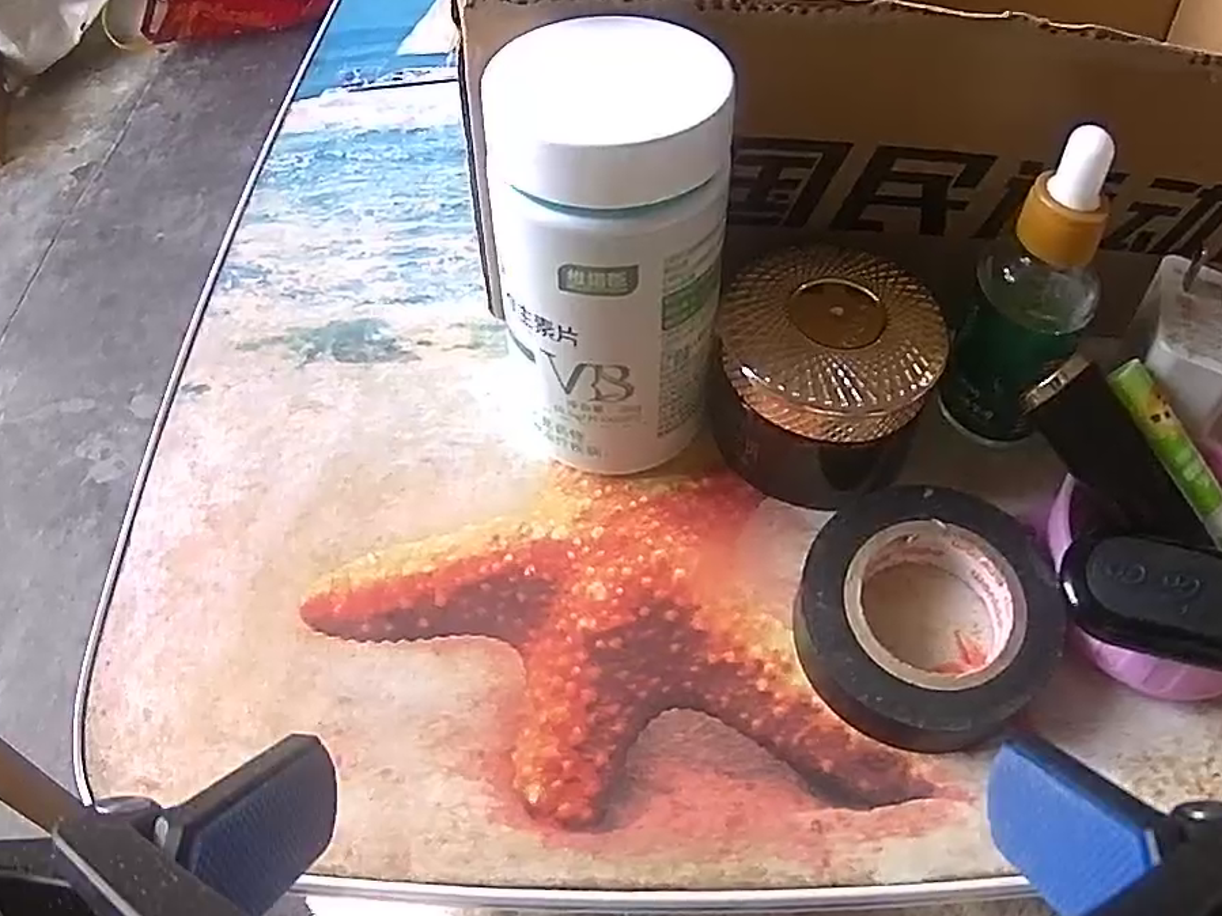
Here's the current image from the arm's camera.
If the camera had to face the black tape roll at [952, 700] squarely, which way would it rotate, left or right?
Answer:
right
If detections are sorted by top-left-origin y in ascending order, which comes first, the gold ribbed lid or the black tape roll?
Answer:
the gold ribbed lid
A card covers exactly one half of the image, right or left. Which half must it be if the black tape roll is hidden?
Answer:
right
